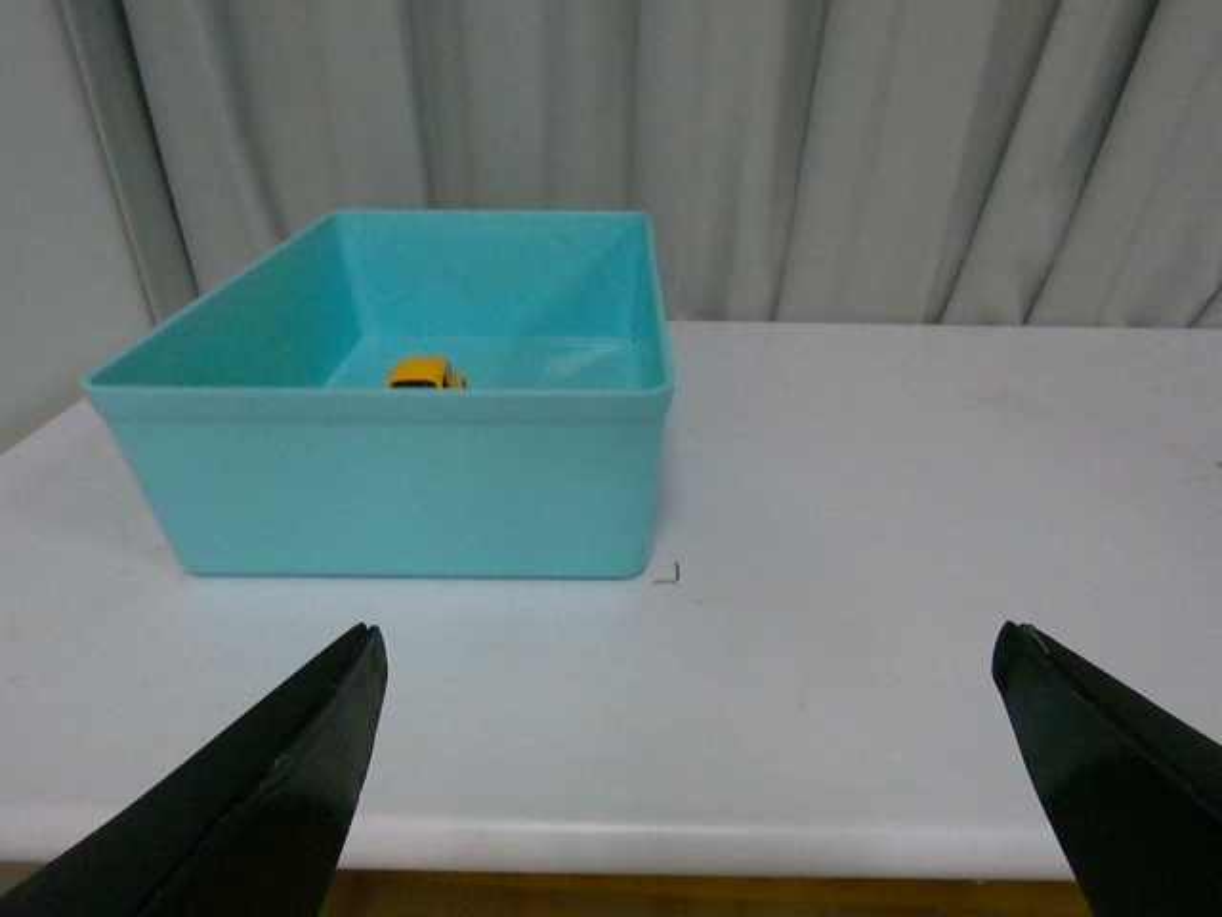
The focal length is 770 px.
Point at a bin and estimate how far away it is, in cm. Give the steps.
Position in the image: (421, 486)
Opposite edges: (86, 391), (671, 396)
Apparent span = sqrt((671 - 86)^2 + (396 - 391)^2) = 585 px
True span: about 23.8 cm
Distance = focal length * true span / apparent span = 770 * 23.8 / 585 = 31.3 cm
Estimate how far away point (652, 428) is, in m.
0.322
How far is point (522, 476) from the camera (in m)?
0.336
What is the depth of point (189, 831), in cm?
6.4
